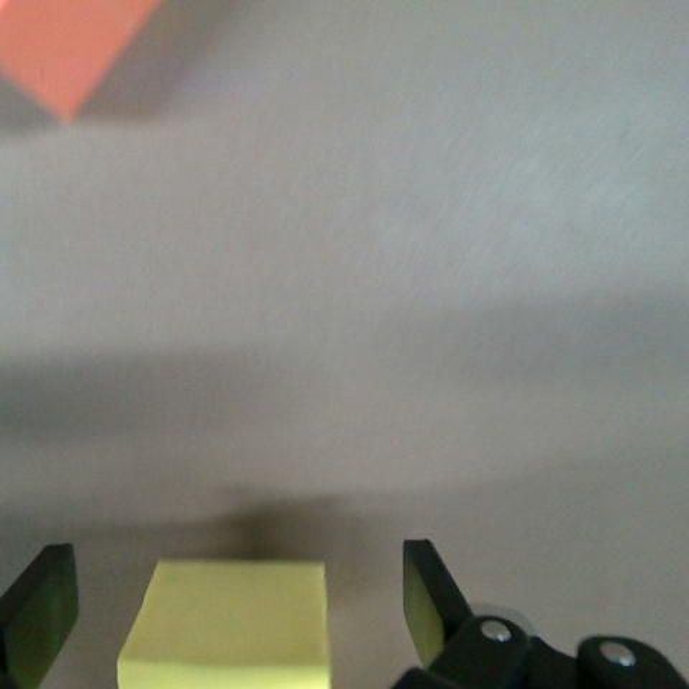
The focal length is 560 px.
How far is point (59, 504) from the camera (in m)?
0.213
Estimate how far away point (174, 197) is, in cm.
20.2
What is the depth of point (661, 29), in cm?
19.2
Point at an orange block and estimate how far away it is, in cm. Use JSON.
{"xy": [38, 42], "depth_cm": 15.3}
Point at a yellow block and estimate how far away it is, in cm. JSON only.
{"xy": [227, 627], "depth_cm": 15.8}
